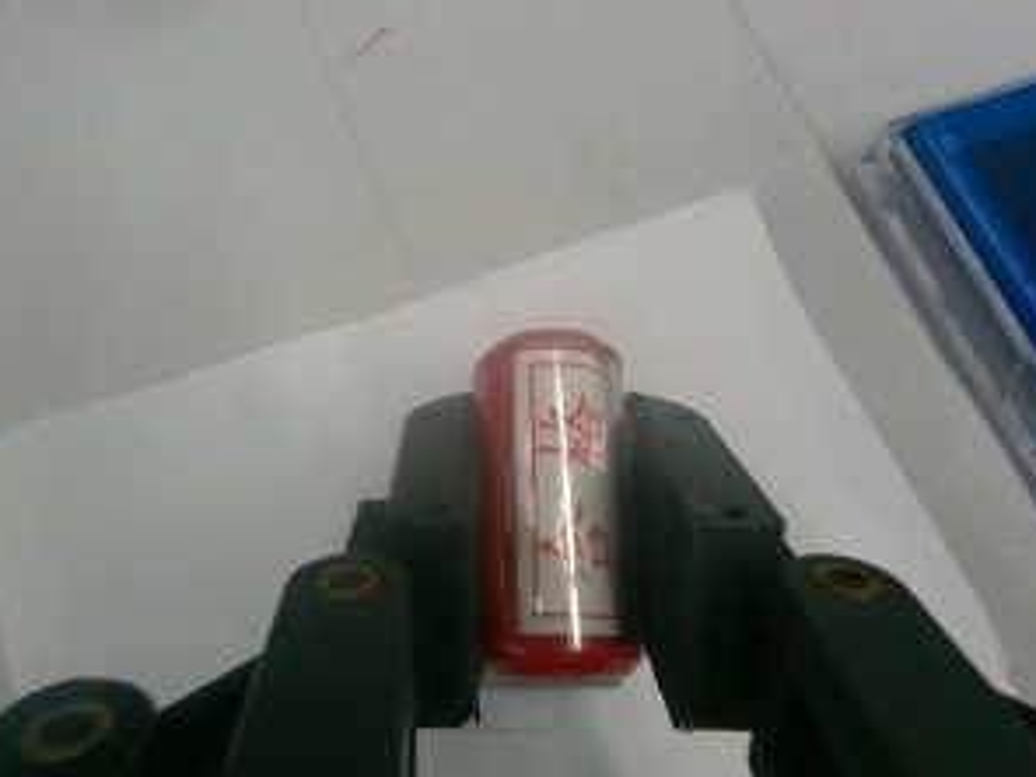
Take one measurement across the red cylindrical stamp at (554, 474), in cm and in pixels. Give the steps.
Real size ≈ 4.2 cm
Edges: (551, 330), (560, 676)
Size in the image = √((560 - 551)² + (676 - 330)²) = 346 px
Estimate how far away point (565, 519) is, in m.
0.088
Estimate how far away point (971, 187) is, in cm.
13.9
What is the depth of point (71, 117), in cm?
15.8
